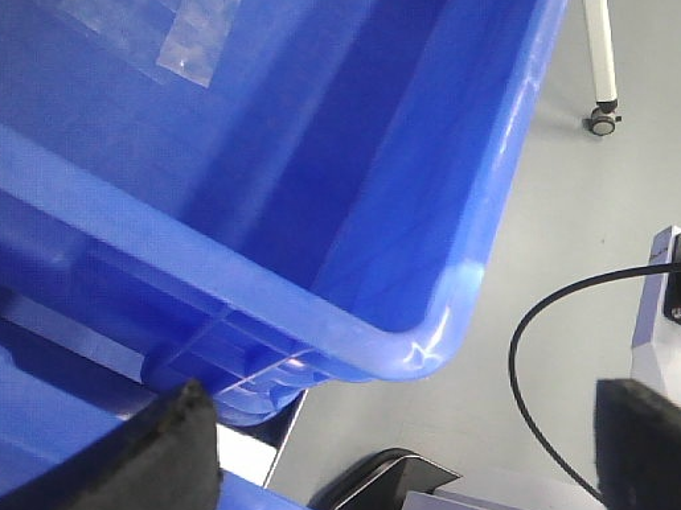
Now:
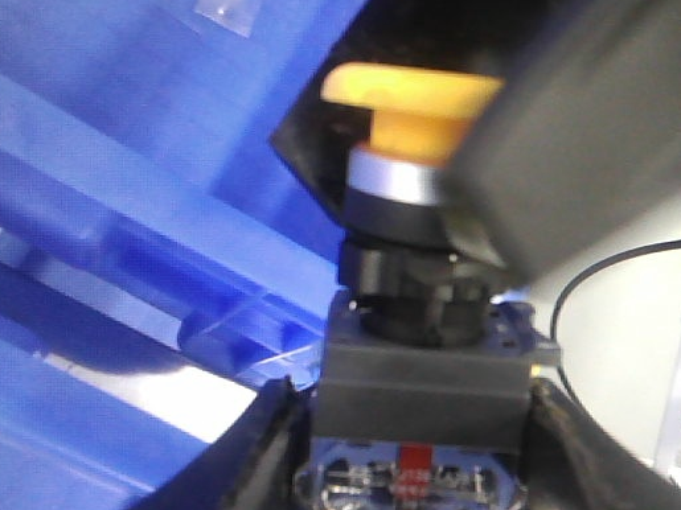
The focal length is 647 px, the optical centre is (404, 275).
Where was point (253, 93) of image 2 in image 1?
[214, 138]
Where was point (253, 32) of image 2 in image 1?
[212, 83]
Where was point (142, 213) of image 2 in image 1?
[113, 236]
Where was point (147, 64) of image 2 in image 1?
[111, 112]
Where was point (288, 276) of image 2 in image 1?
[250, 293]
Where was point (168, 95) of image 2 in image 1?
[131, 141]
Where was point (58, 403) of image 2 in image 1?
[35, 411]
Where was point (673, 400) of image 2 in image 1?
hidden
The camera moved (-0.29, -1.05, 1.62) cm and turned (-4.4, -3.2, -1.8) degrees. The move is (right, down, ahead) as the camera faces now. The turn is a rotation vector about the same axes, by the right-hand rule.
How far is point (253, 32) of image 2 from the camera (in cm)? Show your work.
Match in image 1: (212, 83)
Lens distortion: small
Corrected for the turn = (212, 83) rotated by (4.4, 3.2, 1.8) degrees = (253, 25)
Disparity in y = 25 - 32 = -7 px, too small to triangulate
Estimated depth ≈ 36.0 cm
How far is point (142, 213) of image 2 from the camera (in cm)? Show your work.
Match in image 1: (113, 236)
Lens distortion: small
Corrected for the turn = (113, 236) rotated by (4.4, 3.2, 1.8) degrees = (155, 179)
Disparity in y = 179 - 213 = -34 px
Pixels from centre = 179 - 275 = -96 px
Depth = (focal length * move down - pixels from centre * move ahead) / disparity = (647 * (-1.05) - (-96) * 1.62) / (-34) = (-679.35 - (-155.52)) / (-34) = -523.83 / (-34) = 15.4 cm
